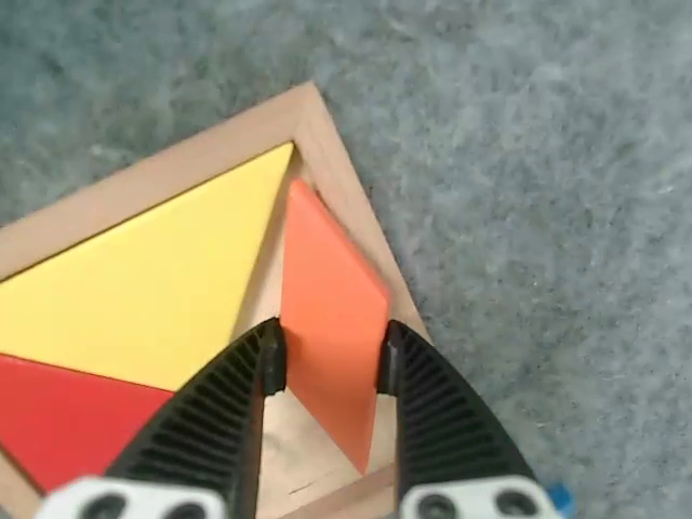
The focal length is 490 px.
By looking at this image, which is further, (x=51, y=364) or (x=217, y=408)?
(x=51, y=364)

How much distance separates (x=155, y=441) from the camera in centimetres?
8.6

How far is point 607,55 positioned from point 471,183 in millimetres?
51

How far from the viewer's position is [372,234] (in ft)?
0.451

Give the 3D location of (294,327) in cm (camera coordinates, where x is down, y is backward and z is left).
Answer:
(1.9, -12.9, 1.2)

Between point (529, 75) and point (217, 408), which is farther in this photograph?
point (529, 75)

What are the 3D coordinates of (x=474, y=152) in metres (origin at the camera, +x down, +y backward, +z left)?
(-0.028, -0.138, -0.037)

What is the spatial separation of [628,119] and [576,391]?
0.091 m

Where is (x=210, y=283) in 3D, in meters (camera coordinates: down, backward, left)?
(0.008, -0.133, 0.035)

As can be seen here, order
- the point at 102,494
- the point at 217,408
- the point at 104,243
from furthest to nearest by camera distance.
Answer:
the point at 104,243 → the point at 217,408 → the point at 102,494

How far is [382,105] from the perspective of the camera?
0.129m

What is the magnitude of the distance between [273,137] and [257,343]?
0.051 m

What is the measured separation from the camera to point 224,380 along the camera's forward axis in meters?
0.102

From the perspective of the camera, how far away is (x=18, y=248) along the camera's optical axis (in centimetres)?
12.1

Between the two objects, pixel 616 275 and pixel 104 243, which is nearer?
pixel 104 243

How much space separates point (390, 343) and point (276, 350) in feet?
0.090

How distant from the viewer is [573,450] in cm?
18.0

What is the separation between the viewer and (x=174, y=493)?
0.243 feet

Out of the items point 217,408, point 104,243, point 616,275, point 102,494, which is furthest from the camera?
point 616,275

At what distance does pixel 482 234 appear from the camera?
0.480ft

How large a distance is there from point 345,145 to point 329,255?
0.031 meters

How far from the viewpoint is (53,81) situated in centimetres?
11.2

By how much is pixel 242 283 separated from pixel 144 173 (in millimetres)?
38
